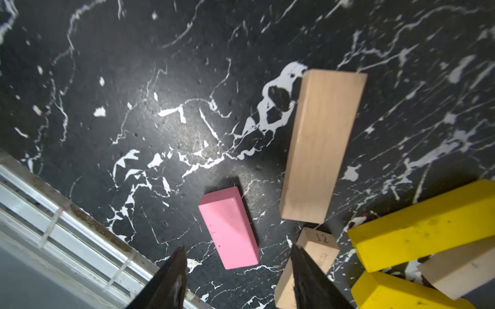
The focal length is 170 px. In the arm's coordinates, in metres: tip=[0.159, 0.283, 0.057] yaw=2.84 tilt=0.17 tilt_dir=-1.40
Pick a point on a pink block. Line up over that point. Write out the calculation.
Pink block: at (228, 227)
Going straight down, the gripper lands at: (245, 216)
Gap right in the picture ≈ -0.012 m
Gap up in the picture ≈ -0.009 m
Picture right, in the arm's axes = (cos(yaw), sin(yaw)) = (cos(2.84), sin(2.84)) = (-0.955, 0.297)
Picture up, in the arm's axes = (-sin(yaw), cos(yaw)) = (-0.297, -0.955)
Move = gap right · picture right + gap up · picture up = -0.012 · (-0.955, 0.297) + (-0.009) · (-0.297, -0.955) = (0.014, 0.005) m
New position = tip + move = (0.159, 0.283) + (0.014, 0.005) = (0.173, 0.288) m
Length of the move = √(0.014² + 0.005²) = 0.015 m
Lined up before moving (within 0.02 m)? 0.015 < 0.02, so yes
